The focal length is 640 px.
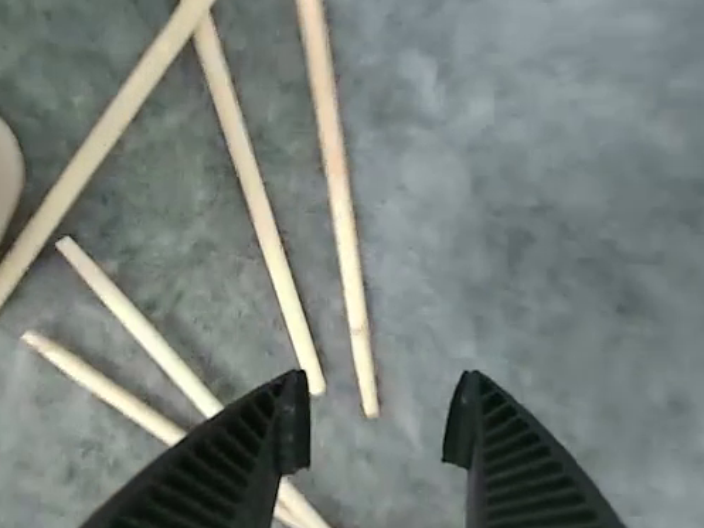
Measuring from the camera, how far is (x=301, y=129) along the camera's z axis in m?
0.18

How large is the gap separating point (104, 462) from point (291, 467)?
107 millimetres

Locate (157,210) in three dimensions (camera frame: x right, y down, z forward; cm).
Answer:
(-5.7, -1.6, 18.9)

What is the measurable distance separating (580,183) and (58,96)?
15.4 cm

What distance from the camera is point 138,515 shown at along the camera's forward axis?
89mm

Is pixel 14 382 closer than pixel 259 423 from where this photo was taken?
No

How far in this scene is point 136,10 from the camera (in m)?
0.18

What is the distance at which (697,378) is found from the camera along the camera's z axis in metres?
0.22

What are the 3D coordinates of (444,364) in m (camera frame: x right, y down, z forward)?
(0.030, 0.033, 0.206)

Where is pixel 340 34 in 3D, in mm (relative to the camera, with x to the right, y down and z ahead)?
(-3, -64, 181)

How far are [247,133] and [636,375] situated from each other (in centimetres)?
15.0

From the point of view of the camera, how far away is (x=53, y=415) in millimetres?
196

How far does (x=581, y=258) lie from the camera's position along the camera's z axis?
203 mm

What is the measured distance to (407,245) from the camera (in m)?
0.20

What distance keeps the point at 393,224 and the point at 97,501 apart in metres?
0.13

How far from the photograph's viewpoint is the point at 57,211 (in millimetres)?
187

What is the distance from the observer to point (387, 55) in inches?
7.23

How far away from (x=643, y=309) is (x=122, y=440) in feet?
0.57

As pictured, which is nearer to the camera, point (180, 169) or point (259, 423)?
point (259, 423)

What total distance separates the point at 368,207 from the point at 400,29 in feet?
0.17
